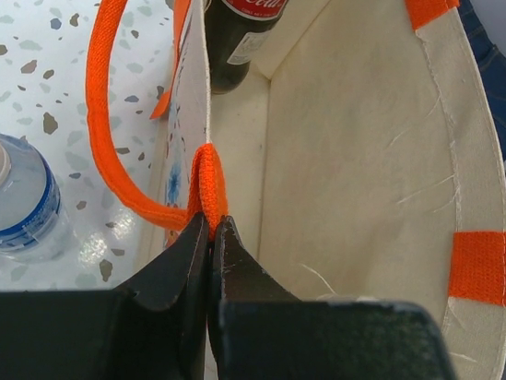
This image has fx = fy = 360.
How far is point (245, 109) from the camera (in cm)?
45.0
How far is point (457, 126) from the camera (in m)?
0.22
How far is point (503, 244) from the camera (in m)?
0.18
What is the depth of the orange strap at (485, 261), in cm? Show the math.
Physical size ≈ 3.6 cm
Edges: (485, 231), (485, 302)
Apparent size = 302 − 231 = 71 px
Depth = focal length × physical size ÷ apparent size = 360 × 3.6 ÷ 71 = 18.3 cm
